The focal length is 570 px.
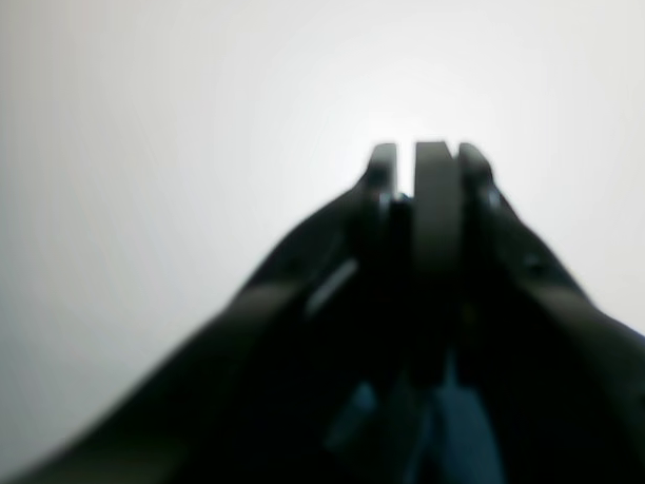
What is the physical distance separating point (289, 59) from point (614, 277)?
6.21 inches

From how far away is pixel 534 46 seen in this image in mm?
249

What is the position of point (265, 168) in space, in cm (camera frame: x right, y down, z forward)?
(-2.0, -2.8, 21.6)

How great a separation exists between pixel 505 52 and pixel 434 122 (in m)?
0.055

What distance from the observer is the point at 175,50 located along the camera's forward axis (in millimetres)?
231

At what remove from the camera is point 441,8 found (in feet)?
0.823

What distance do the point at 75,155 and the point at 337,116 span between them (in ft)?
0.307

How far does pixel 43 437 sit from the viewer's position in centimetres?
18.3

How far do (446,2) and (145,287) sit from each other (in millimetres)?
176

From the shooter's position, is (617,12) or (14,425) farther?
(617,12)

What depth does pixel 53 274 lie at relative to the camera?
0.652ft

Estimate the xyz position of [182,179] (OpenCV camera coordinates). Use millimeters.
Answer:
(-48, -23, 213)

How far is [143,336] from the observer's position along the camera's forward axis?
0.193m

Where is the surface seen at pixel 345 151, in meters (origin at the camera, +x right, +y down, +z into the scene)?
(0.010, -0.035, 0.222)

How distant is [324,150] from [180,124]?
2.08 inches

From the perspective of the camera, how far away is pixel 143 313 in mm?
196

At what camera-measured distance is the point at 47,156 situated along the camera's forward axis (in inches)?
8.37

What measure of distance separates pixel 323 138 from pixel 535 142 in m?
0.090

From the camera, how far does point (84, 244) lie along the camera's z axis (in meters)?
0.203
